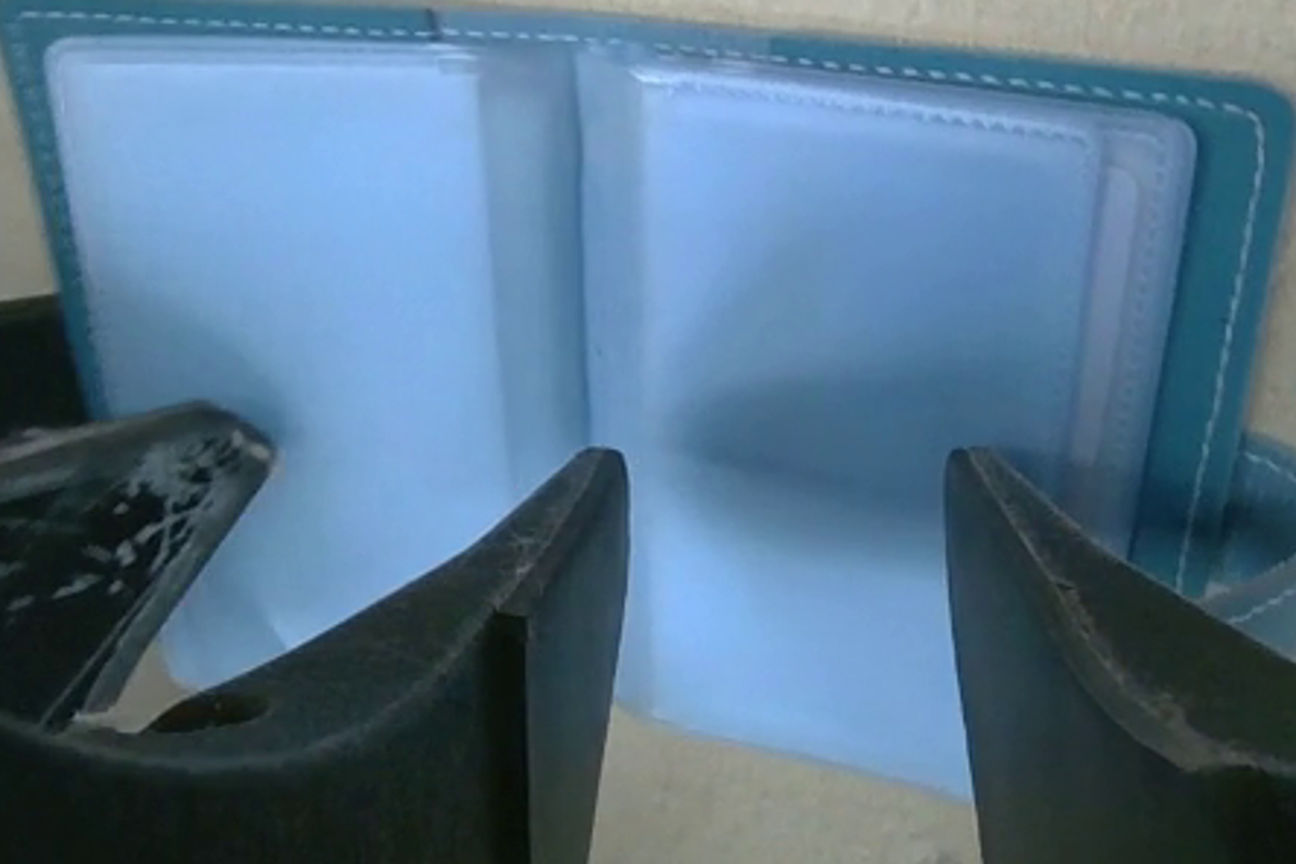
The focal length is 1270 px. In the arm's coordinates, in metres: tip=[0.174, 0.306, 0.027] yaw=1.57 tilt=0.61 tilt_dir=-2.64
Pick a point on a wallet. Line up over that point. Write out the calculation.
Wallet: at (488, 240)
Spot straight below the gripper: (811, 444)
Gap right in the image: about -0.039 m
Gap up in the image: about 0.024 m
Image right, in the arm's axes = (cos(yaw), sin(yaw)) = (cos(1.57), sin(1.57)) = (0.001, 1.000)
Image up, in the arm's axes = (-sin(yaw), cos(yaw)) = (-1.000, 0.001)
Move = gap right * image right + gap up * image up = -0.039 * (0.001, 1.000) + 0.024 * (-1.000, 0.001) = (-0.024, -0.039) m
New position = tip + move = (0.174, 0.306) + (-0.024, -0.039) = (0.150, 0.267) m
Length of the move = sqrt((-0.024)^2 + (-0.039)^2) = 0.046 m
Lined up already (within 0.02 m)? 0.046 >= 0.02, so no
